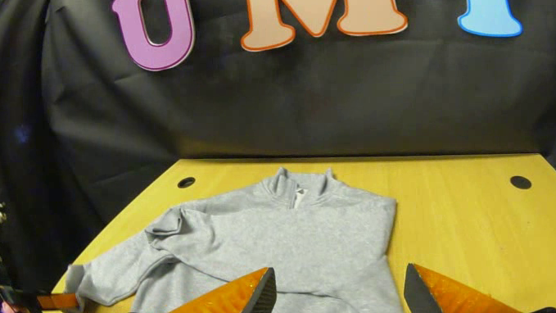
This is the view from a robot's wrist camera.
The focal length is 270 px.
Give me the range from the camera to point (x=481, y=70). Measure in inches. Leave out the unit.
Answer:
17.4
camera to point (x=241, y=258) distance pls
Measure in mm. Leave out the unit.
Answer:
435
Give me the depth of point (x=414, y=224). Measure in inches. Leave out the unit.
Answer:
16.7
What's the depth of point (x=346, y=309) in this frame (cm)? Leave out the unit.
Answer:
29.3
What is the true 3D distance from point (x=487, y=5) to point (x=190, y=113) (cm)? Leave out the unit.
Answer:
83.1
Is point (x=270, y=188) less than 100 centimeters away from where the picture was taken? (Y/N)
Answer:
Y
